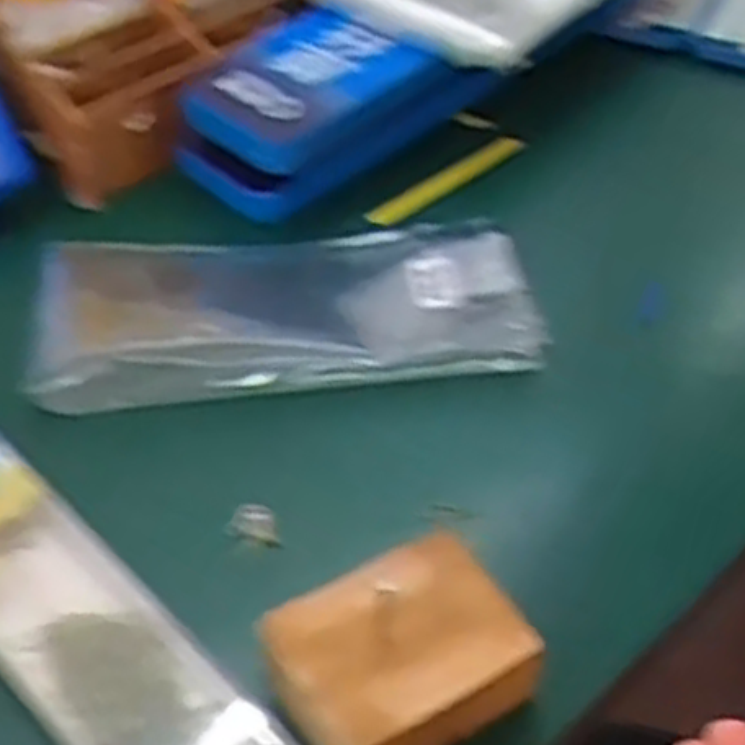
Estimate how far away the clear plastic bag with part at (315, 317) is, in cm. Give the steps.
Edge pixels: (30, 337), (542, 314)
Physical size ≈ 27.0 cm
Size in the image = √((542 − 30)² + (337 − 314)²) = 513 px
Focal length ≈ 1180 px
Depth = focal length × physical size ÷ size in the image = 1180 × 27.0 ÷ 513 = 62.1 cm
